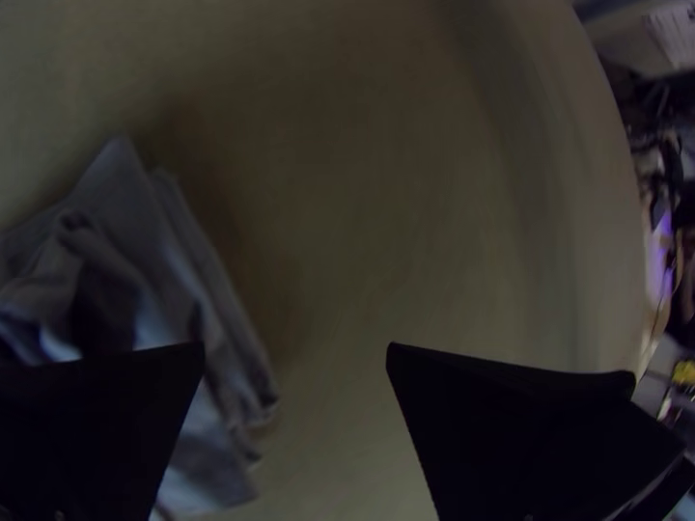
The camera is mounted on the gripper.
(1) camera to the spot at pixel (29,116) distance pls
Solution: 4.6 inches
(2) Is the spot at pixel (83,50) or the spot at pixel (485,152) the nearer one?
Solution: the spot at pixel (83,50)
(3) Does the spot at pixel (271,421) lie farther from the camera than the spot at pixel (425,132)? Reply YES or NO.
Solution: NO
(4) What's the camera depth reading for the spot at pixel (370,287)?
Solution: 8.3 inches
